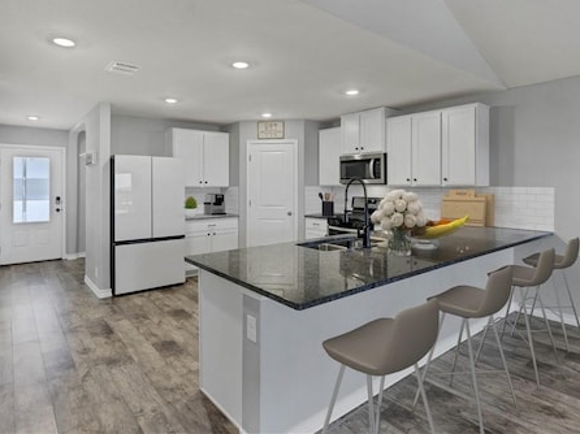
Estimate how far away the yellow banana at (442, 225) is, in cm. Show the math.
Edges: (417, 236), (468, 219)
Physical size ≈ 37.1 cm
Size in the image = √((468 − 417)² + (236 − 219)²) = 54 px
Focal length ≈ 390 px
Distance = focal length × physical size / size in the image = 390 × 37.1 / 54 = 267.9 cm
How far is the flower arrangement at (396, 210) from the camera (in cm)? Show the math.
Edges: (370, 219), (428, 219)
Physical size ≈ 36.8 cm
Size in the image = 428 − 370 = 58 px
Distance = focal length × physical size / size in the image = 390 × 36.8 / 58 = 247.4 cm
